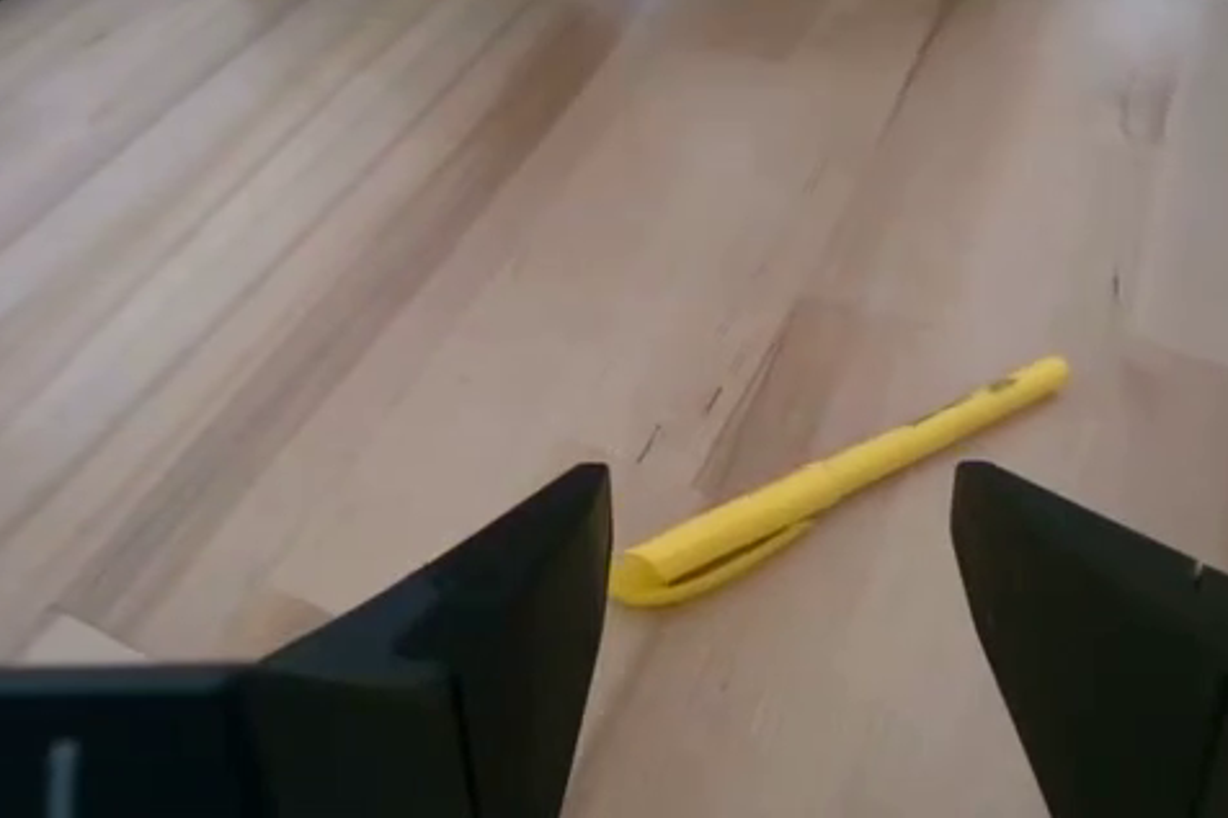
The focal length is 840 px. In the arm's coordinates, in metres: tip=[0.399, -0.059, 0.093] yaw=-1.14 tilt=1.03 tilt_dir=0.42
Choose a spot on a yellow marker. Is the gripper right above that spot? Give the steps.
Yellow marker: pixel (917, 437)
Spot straight below the gripper: (757, 722)
Offset right in the picture ≈ 0.044 m
Offset up in the picture ≈ 0.069 m
Picture right, in the arm's axes = (cos(yaw), sin(yaw)) = (cos(-1.14), sin(-1.14)) = (0.418, -0.909)
Picture up, in the arm's axes = (-sin(yaw), cos(yaw)) = (0.909, 0.418)
Move = offset right · picture right + offset up · picture up = 0.044 · (0.418, -0.909) + 0.069 · (0.909, 0.418) = (0.081, -0.011) m
Goal = tip + move = (0.399, -0.059) + (0.081, -0.011) = (0.480, -0.070) m
Length of the move = √(0.081² + (-0.011)²) = 0.082 m
Lined up (within 0.02 m)? 0.082 ≥ 0.02, so no
